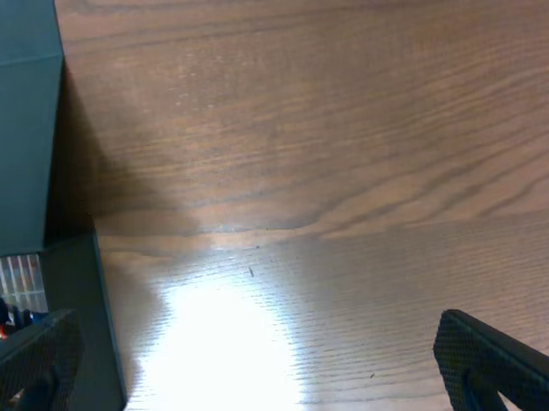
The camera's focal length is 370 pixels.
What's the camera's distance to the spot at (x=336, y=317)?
35.3 cm
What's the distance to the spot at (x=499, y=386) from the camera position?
7.4 cm
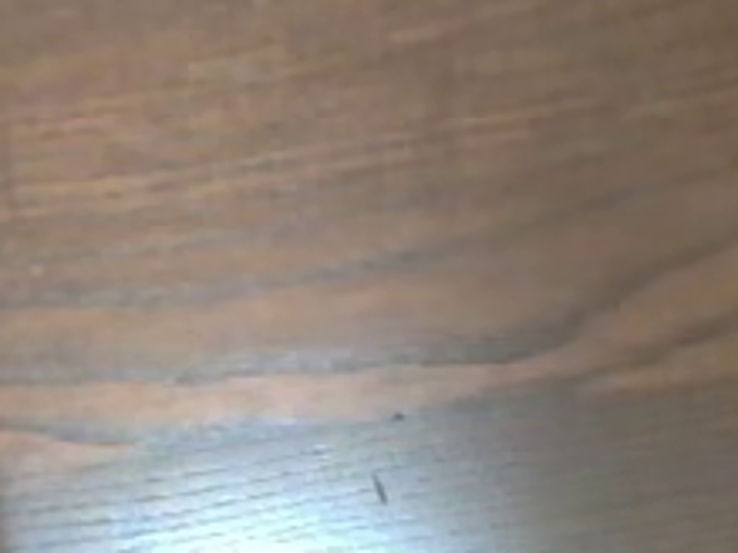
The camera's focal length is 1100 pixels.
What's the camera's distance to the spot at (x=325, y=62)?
33.7 cm
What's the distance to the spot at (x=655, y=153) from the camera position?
33.1 cm
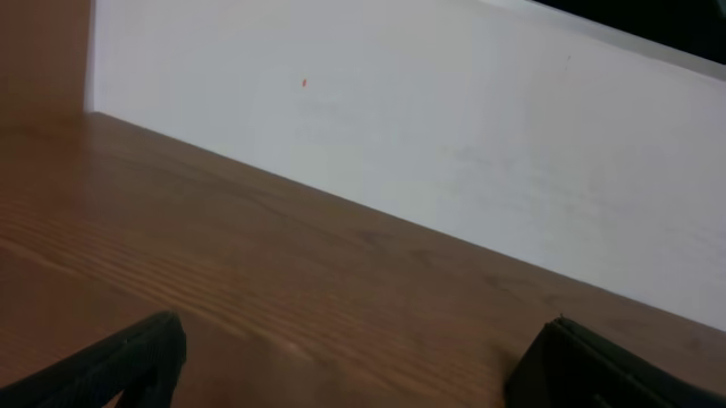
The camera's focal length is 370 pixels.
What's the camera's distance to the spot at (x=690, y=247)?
58.9 cm
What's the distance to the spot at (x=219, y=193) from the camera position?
53.6 cm
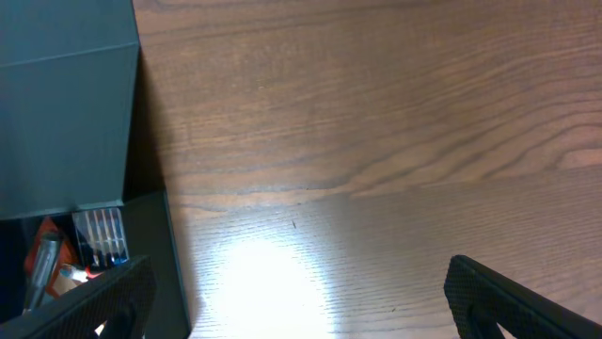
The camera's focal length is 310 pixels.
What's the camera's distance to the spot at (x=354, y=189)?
34.1 cm
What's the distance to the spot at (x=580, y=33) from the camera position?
31.0 cm
